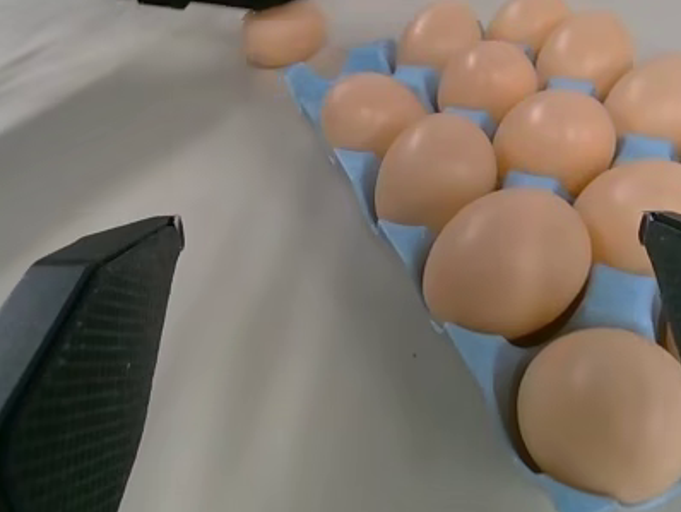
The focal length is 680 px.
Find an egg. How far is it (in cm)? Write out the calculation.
Pixel: (604, 408)
Endpoints: (584, 491), (636, 336)
Apparent size = √((636 − 584)² + (491 − 336)²) = 163 px
Real size ≈ 3.8 cm
Depth = focal length × real size / apparent size = 680 × 3.8 / 163 = 15.9 cm
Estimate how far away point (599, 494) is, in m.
0.152
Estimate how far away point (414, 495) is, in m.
0.178
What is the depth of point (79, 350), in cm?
6.8
